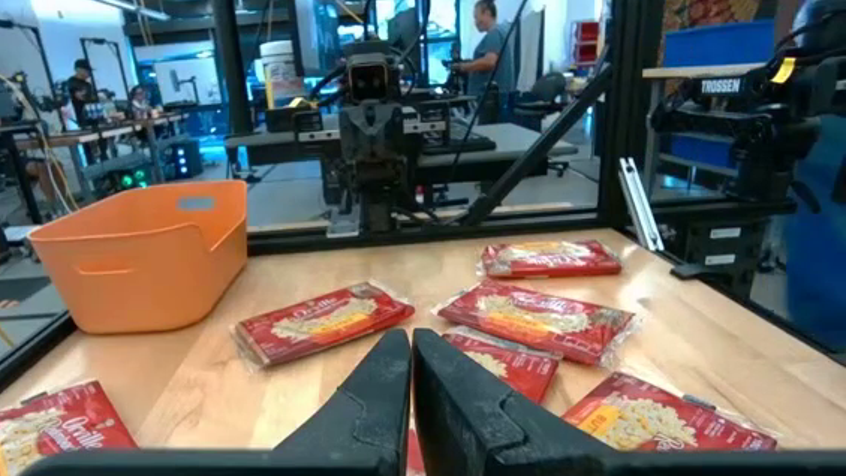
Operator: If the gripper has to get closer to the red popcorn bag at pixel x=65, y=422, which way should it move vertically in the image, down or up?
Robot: Down
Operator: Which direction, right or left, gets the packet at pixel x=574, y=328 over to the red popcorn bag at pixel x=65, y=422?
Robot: Left
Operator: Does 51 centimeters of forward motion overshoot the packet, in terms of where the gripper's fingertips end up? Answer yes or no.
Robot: Yes
